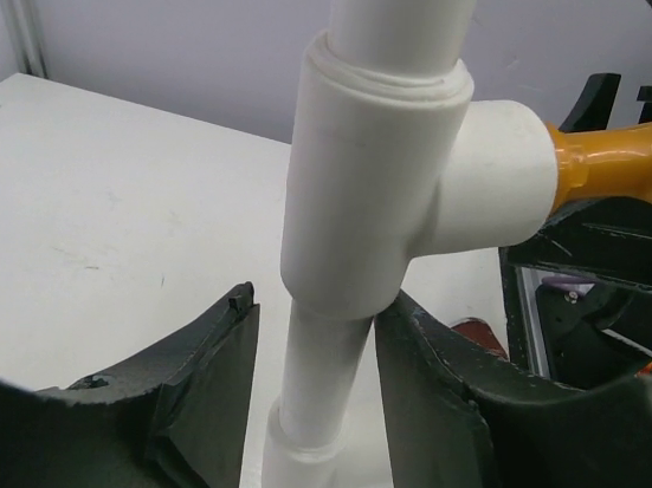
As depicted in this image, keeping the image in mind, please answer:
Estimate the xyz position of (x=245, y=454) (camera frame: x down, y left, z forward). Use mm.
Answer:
(152, 58, 344)

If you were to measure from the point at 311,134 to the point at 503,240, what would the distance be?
0.180ft

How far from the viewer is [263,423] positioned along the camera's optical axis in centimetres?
36.3

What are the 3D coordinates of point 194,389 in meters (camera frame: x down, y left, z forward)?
(0.024, 0.022, 0.080)

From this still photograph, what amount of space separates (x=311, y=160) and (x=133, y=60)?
688 millimetres

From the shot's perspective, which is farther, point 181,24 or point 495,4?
point 181,24

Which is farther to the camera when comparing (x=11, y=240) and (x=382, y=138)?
(x=11, y=240)

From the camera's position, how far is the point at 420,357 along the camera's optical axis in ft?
0.295

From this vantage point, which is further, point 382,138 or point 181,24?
point 181,24

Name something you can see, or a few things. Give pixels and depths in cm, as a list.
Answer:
- white pipe [372, 187]: 9.7 cm

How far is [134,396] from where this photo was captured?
0.203 ft

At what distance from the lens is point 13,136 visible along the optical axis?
57.7cm

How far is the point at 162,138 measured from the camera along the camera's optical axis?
62.1 centimetres

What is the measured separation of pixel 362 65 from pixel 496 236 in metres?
0.054

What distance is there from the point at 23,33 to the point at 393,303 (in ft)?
2.511

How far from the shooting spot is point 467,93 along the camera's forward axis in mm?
92

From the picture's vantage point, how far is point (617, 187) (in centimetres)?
13.5

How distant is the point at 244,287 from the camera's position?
145mm
